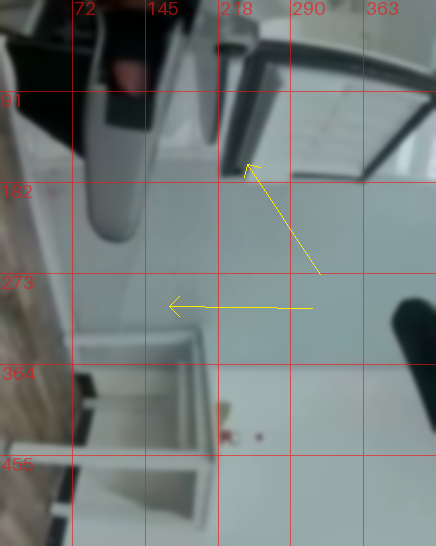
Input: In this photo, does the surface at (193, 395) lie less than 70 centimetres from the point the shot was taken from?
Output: No.
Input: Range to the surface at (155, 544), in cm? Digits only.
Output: 96
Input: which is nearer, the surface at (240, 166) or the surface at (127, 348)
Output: surface at (240, 166)
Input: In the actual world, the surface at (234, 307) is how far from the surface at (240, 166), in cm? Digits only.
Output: 84
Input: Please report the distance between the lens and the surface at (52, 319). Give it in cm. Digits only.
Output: 135
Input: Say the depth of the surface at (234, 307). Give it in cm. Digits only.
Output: 157
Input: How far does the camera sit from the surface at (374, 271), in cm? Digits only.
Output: 156
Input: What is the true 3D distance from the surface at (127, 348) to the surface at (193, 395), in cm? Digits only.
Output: 58
